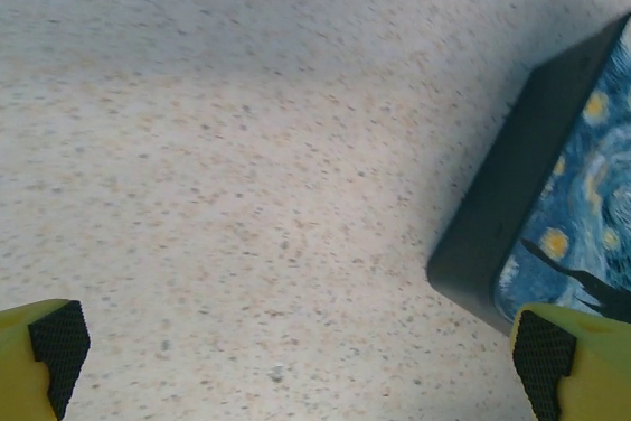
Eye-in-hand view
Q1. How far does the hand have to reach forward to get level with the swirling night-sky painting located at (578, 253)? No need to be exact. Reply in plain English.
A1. About 88 millimeters along the axis.

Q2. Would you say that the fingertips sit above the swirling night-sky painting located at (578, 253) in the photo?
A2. No.

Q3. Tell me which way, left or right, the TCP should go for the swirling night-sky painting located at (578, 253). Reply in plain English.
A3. Hmm, right.

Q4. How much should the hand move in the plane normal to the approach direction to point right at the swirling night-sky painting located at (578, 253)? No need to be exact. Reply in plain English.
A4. It's 126 millimeters right and 50 millimeters down in the gripper's frame.

